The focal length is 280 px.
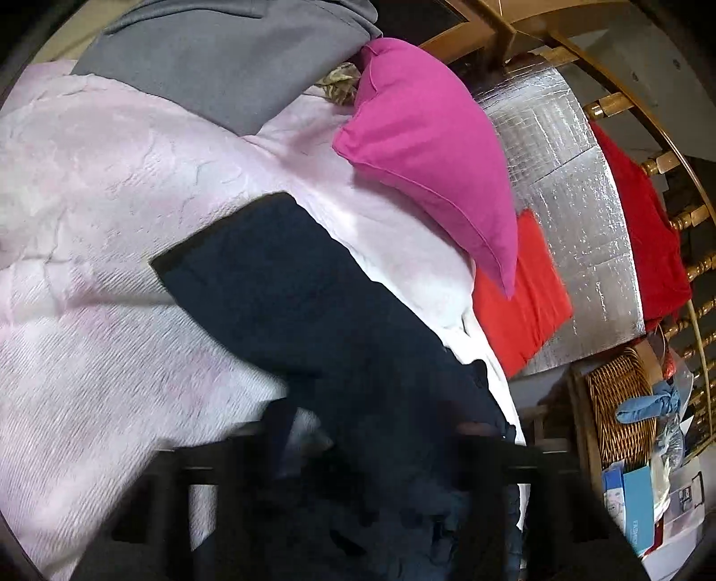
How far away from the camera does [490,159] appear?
0.825ft

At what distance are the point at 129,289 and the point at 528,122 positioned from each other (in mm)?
897

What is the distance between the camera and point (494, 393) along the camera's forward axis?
50.8cm

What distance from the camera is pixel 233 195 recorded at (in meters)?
0.19

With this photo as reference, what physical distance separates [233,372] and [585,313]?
41.05 inches

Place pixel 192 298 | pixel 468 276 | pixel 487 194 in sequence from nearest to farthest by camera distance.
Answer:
1. pixel 192 298
2. pixel 487 194
3. pixel 468 276

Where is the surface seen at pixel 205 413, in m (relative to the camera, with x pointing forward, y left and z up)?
(0.115, 0.077, -0.053)

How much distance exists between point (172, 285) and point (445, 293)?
36.2cm

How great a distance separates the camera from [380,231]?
349 mm

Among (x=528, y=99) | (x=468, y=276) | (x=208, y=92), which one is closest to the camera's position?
(x=208, y=92)

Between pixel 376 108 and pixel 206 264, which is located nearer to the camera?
pixel 206 264

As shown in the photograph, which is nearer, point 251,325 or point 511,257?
point 251,325

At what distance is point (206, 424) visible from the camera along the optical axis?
0.11 meters

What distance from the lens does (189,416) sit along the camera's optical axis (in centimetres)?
10.8

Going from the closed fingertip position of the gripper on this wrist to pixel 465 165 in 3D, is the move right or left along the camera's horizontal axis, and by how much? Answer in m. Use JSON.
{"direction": "right", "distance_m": 0.105}

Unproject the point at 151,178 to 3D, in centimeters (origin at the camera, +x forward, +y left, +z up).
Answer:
(13.3, 14.2, 8.8)

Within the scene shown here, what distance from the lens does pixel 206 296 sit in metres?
0.14

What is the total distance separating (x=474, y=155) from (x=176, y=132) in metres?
0.28

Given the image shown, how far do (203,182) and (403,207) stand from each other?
0.25 meters

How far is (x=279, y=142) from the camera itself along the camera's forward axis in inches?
10.82

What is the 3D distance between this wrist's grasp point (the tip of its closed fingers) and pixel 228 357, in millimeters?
73

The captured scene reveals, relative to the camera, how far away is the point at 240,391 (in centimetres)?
13.6

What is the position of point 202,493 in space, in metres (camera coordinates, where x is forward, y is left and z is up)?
(0.091, 0.073, -0.087)

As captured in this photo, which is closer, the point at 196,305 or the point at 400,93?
the point at 196,305

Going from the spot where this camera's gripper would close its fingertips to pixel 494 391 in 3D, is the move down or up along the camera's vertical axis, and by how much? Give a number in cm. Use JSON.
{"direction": "down", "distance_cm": 14.4}

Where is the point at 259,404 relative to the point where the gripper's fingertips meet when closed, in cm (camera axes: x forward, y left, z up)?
(1.1, 5.6, -2.1)

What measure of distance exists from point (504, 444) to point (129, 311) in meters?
0.17
